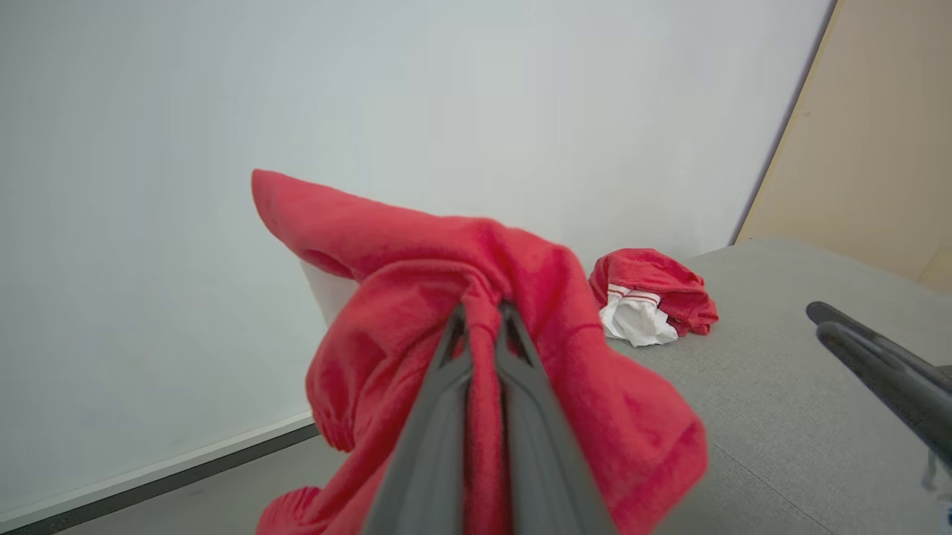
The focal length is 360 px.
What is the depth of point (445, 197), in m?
0.668
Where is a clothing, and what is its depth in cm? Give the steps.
Location: (639, 270)
Edges: (595, 266), (716, 311)
Size in the image = √((716 - 595)² + (311 - 266)²) = 129 px
Actual size ≈ 19.5 cm
Distance from the camera = focal length × actual size / size in the image = 360 × 19.5 / 129 = 54.4 cm
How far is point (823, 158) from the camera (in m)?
1.144
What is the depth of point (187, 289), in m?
0.496
